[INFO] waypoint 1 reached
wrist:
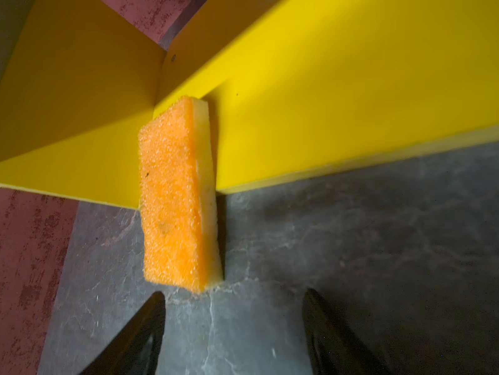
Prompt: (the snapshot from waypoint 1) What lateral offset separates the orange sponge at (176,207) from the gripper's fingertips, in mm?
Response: left by 34

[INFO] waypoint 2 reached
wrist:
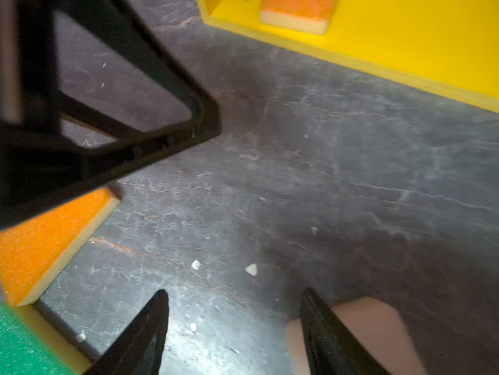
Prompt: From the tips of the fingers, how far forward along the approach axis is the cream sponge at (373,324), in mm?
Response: 16

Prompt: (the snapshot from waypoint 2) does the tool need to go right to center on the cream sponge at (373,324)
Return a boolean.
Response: True

